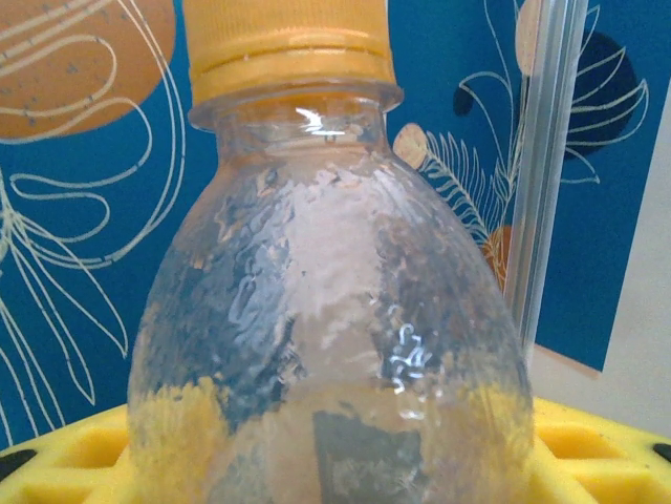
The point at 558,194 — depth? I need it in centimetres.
56.3 centimeters
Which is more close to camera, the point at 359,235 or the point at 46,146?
the point at 359,235
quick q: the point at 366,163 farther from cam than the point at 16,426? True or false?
false
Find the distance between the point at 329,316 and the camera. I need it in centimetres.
5.5 centimeters
